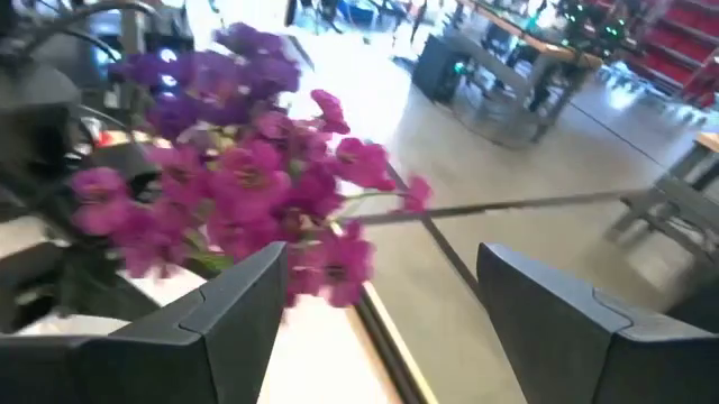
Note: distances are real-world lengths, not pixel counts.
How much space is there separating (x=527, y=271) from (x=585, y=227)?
2938 millimetres

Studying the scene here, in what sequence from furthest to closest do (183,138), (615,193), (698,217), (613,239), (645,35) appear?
(645,35)
(615,193)
(613,239)
(698,217)
(183,138)

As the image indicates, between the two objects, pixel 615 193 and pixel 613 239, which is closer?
pixel 613 239

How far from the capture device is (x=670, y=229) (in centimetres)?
234.7

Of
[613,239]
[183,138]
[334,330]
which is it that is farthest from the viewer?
[613,239]

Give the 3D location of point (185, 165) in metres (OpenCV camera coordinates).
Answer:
(-0.093, -0.018, 0.196)

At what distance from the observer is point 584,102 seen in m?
4.631

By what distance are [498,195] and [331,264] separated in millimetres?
2531

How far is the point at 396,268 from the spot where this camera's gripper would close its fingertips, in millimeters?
1672

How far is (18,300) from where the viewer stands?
0.223 meters

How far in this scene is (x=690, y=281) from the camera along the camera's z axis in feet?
7.836

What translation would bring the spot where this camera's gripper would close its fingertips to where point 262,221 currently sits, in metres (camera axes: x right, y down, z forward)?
(-0.060, -0.007, 0.078)

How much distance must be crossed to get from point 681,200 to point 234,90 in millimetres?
2718

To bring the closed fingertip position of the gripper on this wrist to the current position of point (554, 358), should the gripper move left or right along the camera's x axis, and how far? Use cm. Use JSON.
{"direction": "right", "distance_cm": 3.0}

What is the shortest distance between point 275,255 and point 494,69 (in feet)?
11.271

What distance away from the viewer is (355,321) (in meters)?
0.471

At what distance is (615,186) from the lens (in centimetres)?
315.9

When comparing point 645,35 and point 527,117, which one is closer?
point 527,117

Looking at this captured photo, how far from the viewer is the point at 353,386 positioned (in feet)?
1.342

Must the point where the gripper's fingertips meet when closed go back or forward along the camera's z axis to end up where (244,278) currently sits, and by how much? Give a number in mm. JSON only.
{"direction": "back", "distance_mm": 31}

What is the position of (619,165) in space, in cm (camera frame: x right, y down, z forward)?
(260.3, -33.5, 356.7)

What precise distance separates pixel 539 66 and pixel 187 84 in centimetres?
311.4

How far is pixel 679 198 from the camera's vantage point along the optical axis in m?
2.094

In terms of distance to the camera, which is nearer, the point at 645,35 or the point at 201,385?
the point at 201,385

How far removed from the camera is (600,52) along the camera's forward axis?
2.910m

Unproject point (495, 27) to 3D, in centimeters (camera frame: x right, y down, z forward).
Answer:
(122.3, -151.6, 317.9)

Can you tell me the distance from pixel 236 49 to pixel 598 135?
4819 mm
